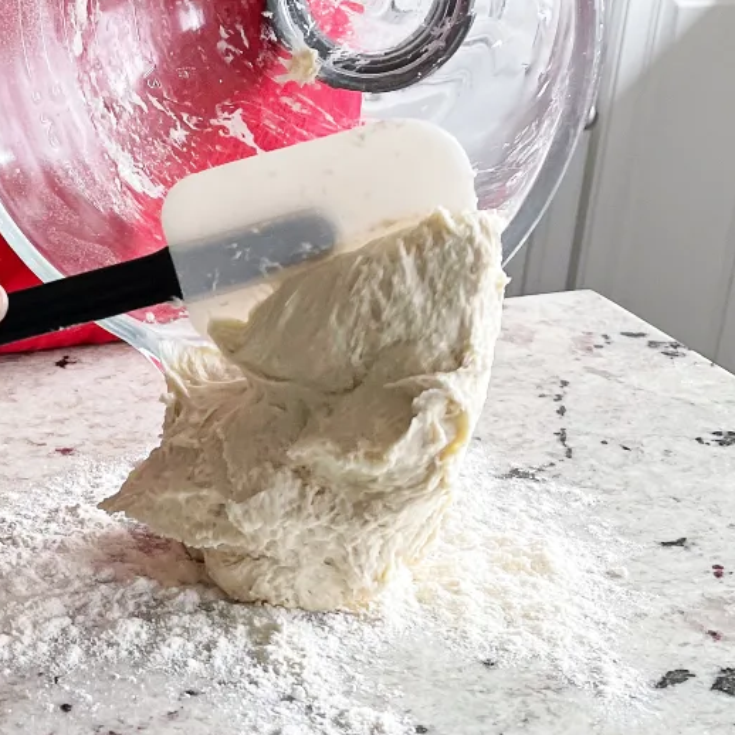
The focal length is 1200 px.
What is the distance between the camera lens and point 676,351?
3.30ft

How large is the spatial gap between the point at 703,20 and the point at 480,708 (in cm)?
129

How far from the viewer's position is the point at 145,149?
0.73m

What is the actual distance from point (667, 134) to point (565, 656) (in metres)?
1.21

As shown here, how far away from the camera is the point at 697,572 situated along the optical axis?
2.40 feet

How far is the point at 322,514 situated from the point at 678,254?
1277 mm

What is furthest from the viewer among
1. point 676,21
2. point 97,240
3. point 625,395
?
point 676,21

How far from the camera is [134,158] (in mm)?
731

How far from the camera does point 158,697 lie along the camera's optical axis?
60cm

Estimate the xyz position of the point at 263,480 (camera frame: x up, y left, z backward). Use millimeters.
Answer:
(-61, 57, -649)

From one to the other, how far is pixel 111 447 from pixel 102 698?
0.87 ft

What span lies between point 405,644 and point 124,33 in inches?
16.0

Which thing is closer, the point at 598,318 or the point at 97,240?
the point at 97,240

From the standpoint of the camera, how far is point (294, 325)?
637 mm

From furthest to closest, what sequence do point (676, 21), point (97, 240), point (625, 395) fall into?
point (676, 21) → point (625, 395) → point (97, 240)

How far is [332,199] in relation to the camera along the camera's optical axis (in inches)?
24.4

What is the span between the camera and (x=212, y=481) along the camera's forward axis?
0.67 m

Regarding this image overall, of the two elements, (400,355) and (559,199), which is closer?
(400,355)

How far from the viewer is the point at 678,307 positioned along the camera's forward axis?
1.86 m

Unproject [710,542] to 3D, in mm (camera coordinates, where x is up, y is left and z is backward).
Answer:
(-110, -214, -761)

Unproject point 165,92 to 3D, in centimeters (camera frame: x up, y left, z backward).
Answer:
(17, 13, -75)

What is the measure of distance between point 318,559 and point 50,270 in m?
0.23

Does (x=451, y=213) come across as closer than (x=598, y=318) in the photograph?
Yes
